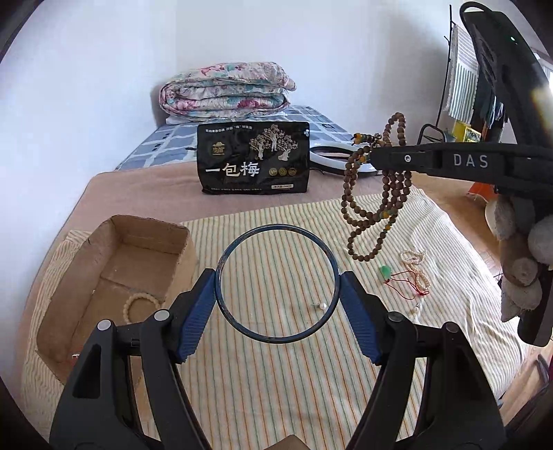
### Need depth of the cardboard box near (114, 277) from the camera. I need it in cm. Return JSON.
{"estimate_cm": 25.0}

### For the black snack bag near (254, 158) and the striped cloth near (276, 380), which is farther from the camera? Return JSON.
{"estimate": "black snack bag"}

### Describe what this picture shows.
Black grippers are at work above a bed with a striped sheet, where an open brown box, a black printed bag and some small items are laid out, with folded bedding in the background.

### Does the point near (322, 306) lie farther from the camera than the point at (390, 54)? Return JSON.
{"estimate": false}

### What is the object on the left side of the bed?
It is an open brown box.

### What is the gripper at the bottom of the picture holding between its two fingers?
A thin dark ring

